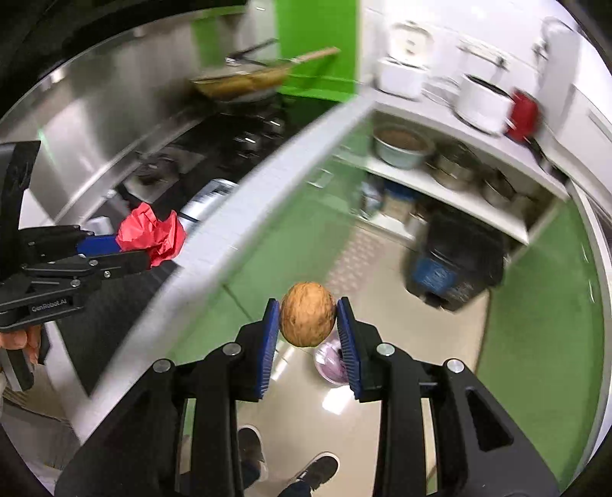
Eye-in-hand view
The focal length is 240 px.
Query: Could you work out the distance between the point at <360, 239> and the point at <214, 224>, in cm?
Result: 106.6 cm.
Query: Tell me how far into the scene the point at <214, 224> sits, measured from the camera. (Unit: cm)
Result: 39.1 cm.
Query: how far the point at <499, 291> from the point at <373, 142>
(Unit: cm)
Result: 106.5 cm.
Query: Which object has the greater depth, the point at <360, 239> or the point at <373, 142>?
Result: The point at <360, 239>.
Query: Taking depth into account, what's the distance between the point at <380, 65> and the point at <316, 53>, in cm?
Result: 29.2 cm.
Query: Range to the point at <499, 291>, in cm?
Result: 95.9 cm.
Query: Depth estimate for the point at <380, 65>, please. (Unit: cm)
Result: 72.2 cm.
